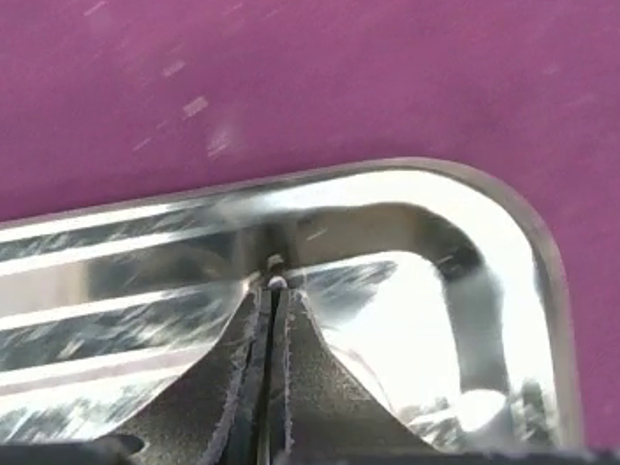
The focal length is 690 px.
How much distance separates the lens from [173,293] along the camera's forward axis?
0.150 meters

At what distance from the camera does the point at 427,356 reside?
0.503 ft

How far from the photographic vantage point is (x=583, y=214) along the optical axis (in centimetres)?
15.3

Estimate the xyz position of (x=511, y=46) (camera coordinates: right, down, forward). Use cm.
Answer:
(4.4, -4.0, 14.6)

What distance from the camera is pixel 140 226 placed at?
0.148 metres

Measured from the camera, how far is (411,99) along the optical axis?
14.7 cm

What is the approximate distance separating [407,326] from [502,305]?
0.021 meters

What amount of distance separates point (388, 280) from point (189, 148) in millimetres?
52

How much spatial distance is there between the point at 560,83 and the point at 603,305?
52mm

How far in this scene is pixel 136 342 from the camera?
0.153 metres

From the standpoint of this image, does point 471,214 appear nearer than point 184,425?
No

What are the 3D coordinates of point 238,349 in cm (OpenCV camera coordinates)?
(-1.1, 1.8, 10.7)

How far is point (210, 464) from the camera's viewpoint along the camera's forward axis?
0.208 feet

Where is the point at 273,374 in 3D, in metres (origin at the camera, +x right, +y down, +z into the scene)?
(-0.005, 0.020, 0.099)

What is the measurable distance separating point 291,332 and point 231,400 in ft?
0.092

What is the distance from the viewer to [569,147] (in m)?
0.151

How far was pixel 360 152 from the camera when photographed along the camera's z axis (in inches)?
5.87

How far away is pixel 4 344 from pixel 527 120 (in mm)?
125

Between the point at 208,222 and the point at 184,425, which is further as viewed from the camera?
the point at 208,222

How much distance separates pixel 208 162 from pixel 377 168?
0.120 feet

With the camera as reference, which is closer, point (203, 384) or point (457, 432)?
point (203, 384)
